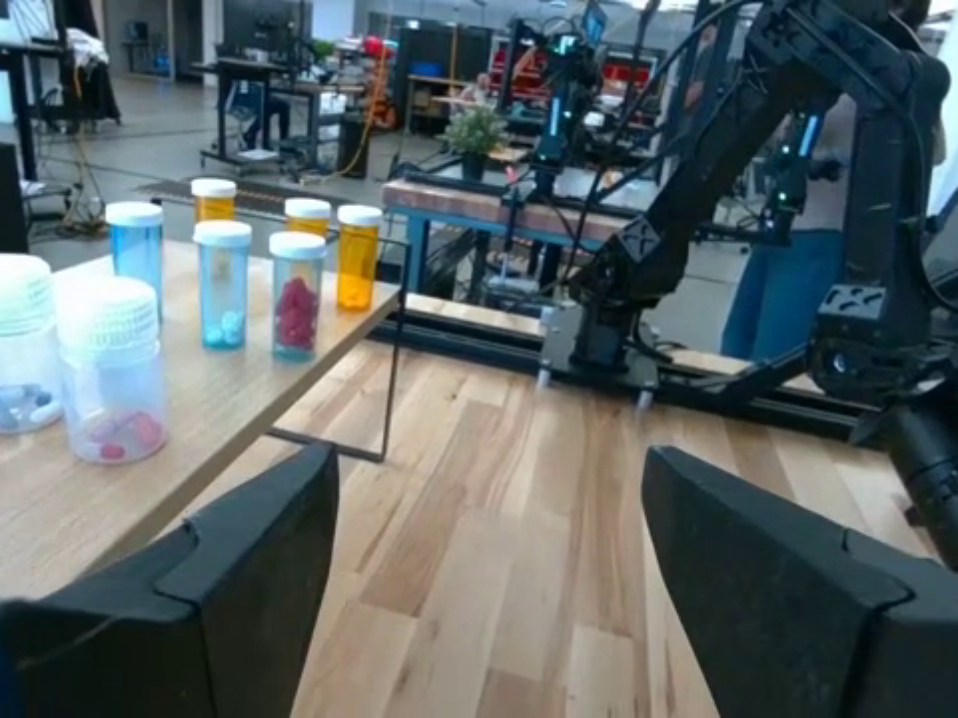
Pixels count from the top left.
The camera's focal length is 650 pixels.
Measuring x from the photo's centre, increasing to the left, is the white ribbed cap at (216, 232)'s horizontal error positive or negative?
A) negative B) positive
Answer: B) positive
Would nudging the camera rightward bring the white ribbed cap at (216, 232) closer to the middle of the view?
A) no B) yes
Answer: A) no
